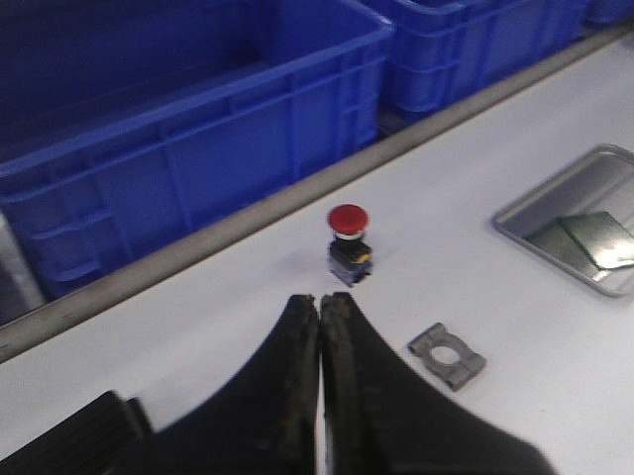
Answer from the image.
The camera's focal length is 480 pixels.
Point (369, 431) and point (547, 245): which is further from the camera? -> Of point (369, 431) and point (547, 245), the one with the larger depth is point (547, 245).
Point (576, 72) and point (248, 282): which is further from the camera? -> Of point (576, 72) and point (248, 282), the one with the larger depth is point (576, 72).
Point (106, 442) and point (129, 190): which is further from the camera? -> Of point (106, 442) and point (129, 190), the one with the larger depth is point (129, 190).
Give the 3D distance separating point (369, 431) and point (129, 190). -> Between point (369, 431) and point (129, 190), the distance is 0.406 m.
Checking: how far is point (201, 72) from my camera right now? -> Measured from the camera, point (201, 72) is 0.739 m away.
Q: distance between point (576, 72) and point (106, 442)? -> Measured in 3D, the distance from point (576, 72) to point (106, 442) is 0.841 m.
